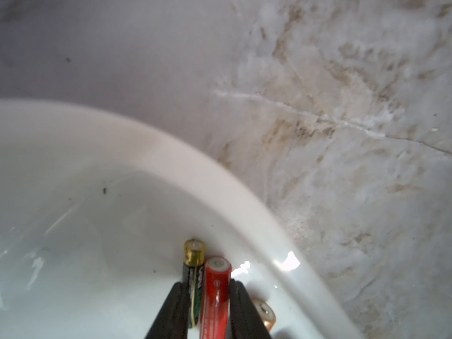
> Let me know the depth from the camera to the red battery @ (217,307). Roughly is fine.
9 centimetres
